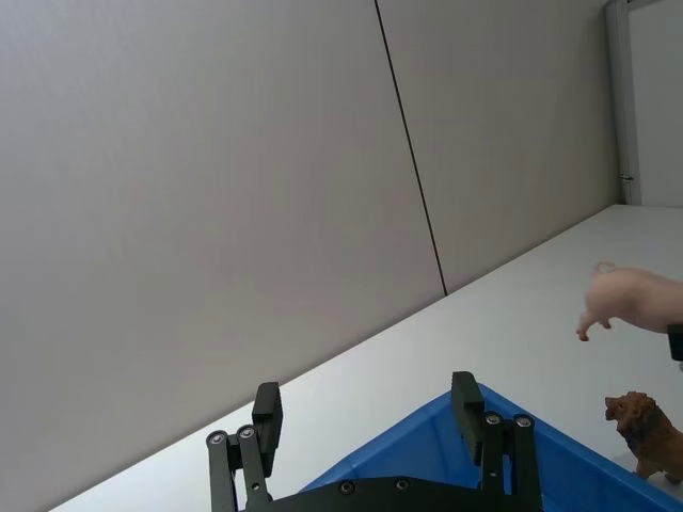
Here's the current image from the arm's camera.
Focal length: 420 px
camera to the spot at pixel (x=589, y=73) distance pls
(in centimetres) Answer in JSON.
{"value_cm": 69.8}
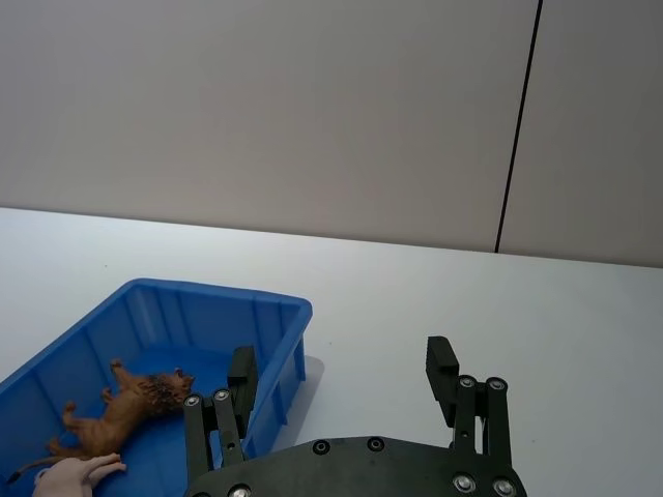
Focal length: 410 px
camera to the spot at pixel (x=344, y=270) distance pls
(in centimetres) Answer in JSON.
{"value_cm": 50.4}
